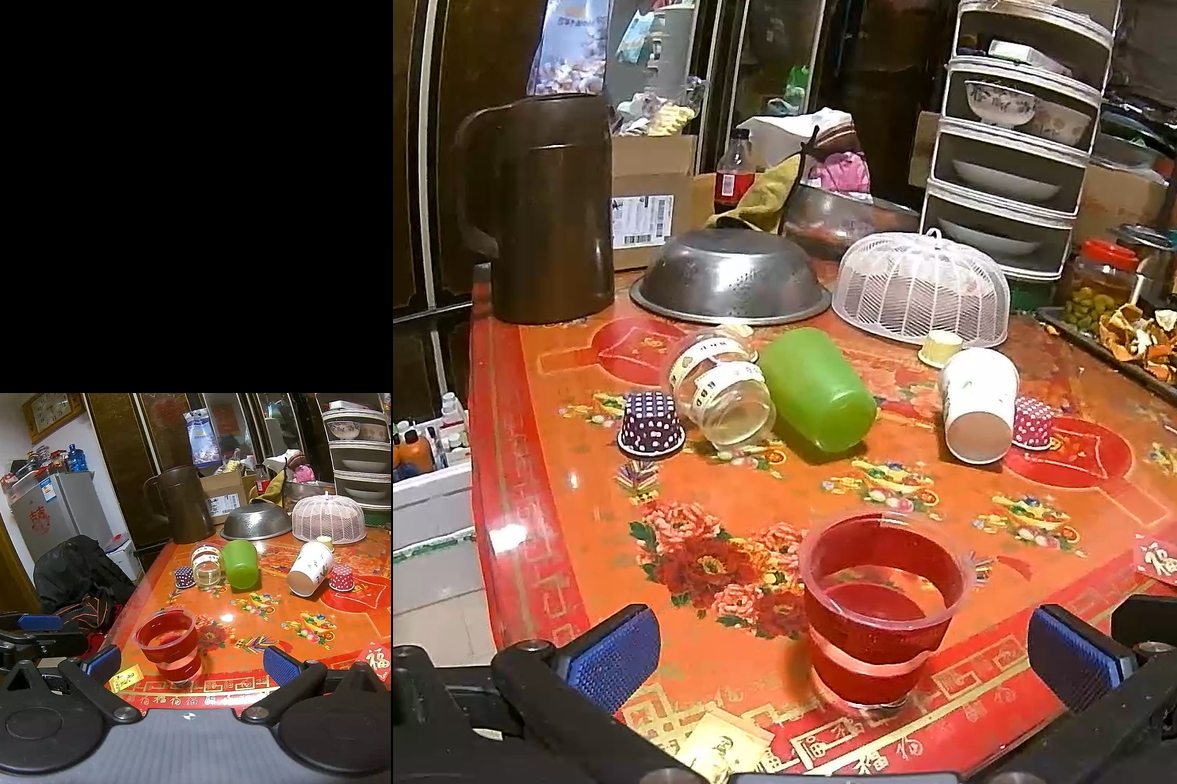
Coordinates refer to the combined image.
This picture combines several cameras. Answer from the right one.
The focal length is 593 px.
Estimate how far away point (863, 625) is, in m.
0.216
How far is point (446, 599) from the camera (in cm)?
107.7
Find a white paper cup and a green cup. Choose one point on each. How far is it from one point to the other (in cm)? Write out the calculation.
White paper cup: at (978, 405), depth ~ 42.0 cm
Green cup: at (817, 390), depth ~ 40.4 cm
Difference across the image ~ 11.6 cm
Depth difference = 42.0 - 40.4 = 1.6 cm
Straight-line distance = sqrt(difference across the image**2 + depth difference**2) = sqrt(11.6**2 + 1.6**2) = 11.7 cm
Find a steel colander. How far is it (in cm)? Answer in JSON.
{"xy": [732, 282], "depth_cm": 61.9}
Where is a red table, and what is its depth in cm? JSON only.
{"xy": [1081, 500], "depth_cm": 43.4}
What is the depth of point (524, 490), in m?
0.350
